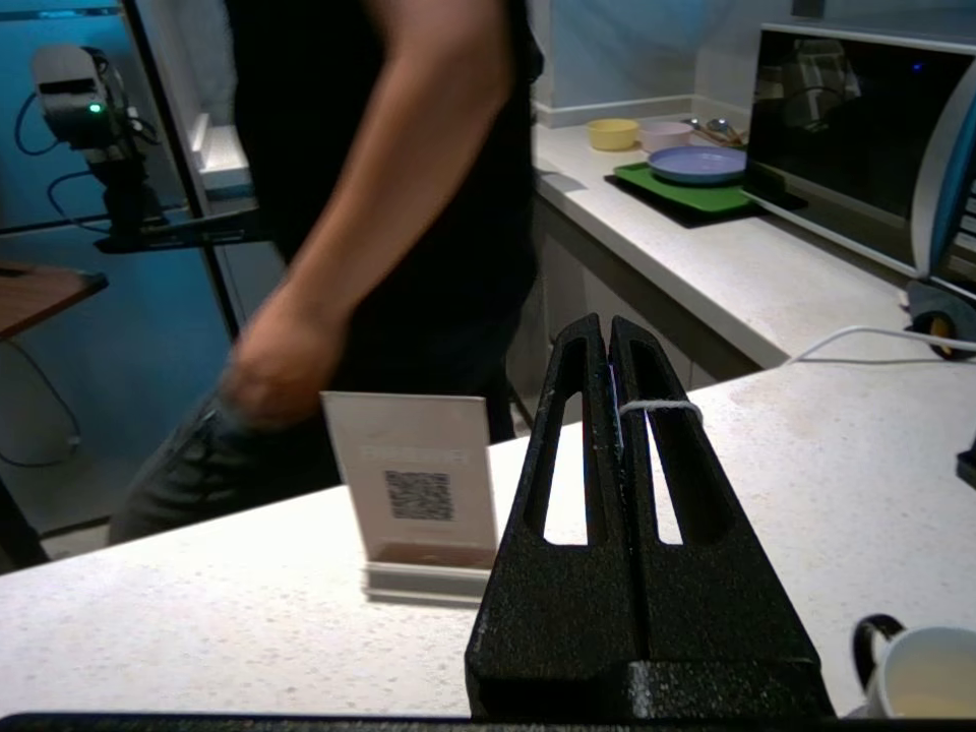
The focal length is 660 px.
How wide is the small white paper tag seen at (410, 438), so I know how far to open the claw? 9.8 centimeters
How far away does the cup seen at (952, 674) sit from the point where this was shot? 32.6 centimeters
